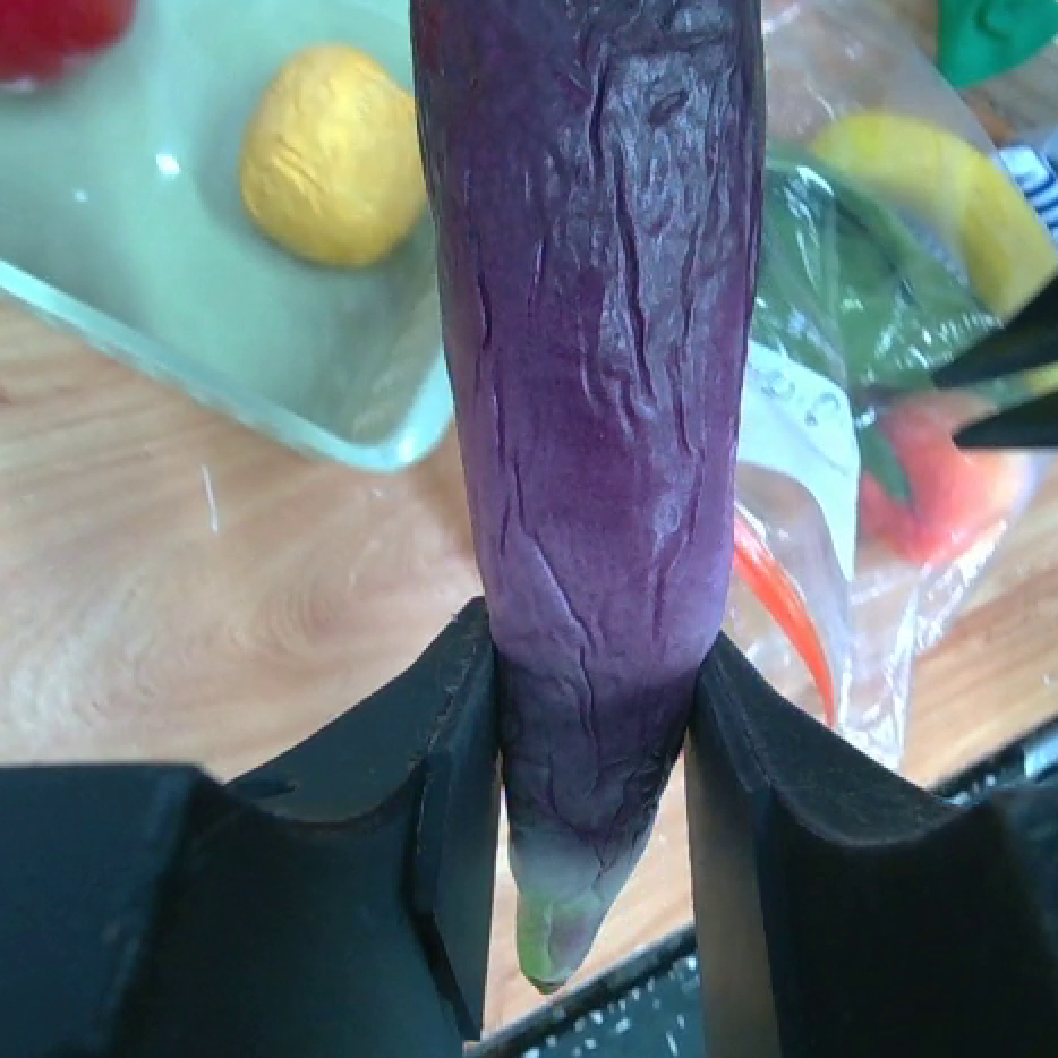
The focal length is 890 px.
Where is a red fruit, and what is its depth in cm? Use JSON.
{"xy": [963, 492], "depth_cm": 34.3}
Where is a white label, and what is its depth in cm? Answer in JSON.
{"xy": [798, 433], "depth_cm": 28.3}
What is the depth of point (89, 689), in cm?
26.8
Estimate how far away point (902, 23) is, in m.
0.399
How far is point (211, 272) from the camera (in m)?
0.286
